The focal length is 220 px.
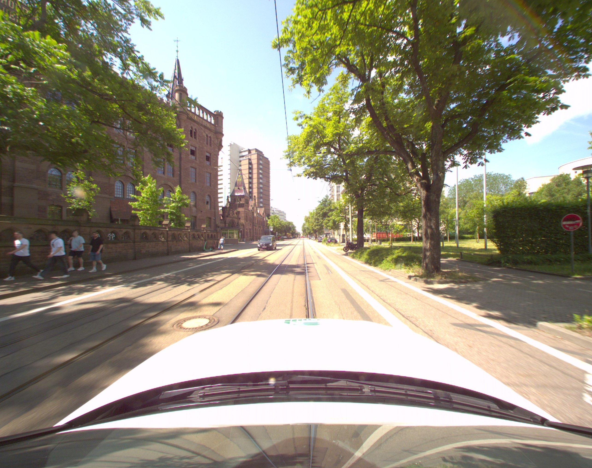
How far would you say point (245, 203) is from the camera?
58.6 m

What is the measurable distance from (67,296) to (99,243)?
4.81 meters

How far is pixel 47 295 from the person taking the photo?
260 inches

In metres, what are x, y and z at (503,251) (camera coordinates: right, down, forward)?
(10.19, 0.84, 10.87)

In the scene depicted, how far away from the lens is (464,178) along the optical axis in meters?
49.6

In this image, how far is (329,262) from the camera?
45.0 feet

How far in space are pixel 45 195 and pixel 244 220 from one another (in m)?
38.1

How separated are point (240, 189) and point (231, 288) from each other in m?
54.7

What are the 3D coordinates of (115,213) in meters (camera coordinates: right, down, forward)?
(-20.19, -2.21, 25.35)

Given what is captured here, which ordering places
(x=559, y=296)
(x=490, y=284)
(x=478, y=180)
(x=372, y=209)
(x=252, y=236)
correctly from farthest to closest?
(x=252, y=236)
(x=478, y=180)
(x=372, y=209)
(x=490, y=284)
(x=559, y=296)

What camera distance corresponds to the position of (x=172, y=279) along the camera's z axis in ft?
27.9

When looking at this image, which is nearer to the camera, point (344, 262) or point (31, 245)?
point (31, 245)

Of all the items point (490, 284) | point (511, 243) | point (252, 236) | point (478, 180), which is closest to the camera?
point (490, 284)

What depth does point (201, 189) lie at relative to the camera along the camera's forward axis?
3660cm

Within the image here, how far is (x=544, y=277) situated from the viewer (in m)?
7.64

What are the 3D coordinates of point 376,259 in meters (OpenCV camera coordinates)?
(4.55, 1.43, 12.67)

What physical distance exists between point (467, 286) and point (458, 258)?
299 inches

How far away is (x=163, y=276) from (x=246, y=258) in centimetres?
788

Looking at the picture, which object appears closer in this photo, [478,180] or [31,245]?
[31,245]

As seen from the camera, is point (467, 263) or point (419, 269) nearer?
point (419, 269)

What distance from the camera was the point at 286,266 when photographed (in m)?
11.6

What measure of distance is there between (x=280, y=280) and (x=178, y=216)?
61.9ft

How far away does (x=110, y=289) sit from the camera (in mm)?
7044
